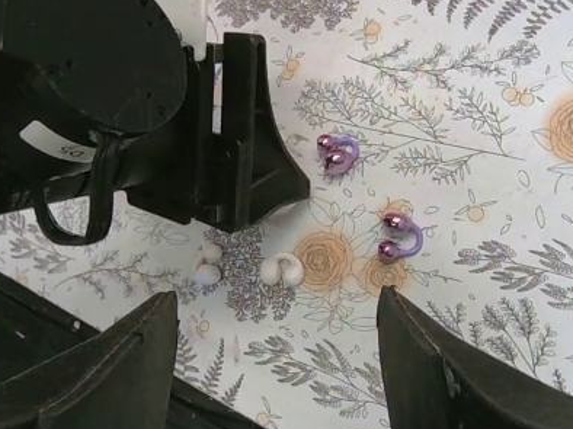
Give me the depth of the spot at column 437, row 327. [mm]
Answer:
117
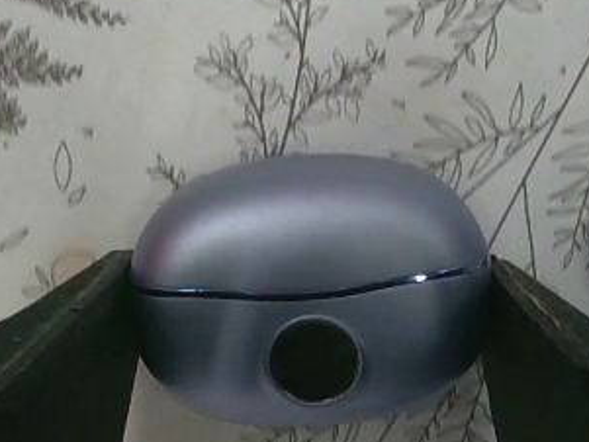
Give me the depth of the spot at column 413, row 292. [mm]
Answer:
124
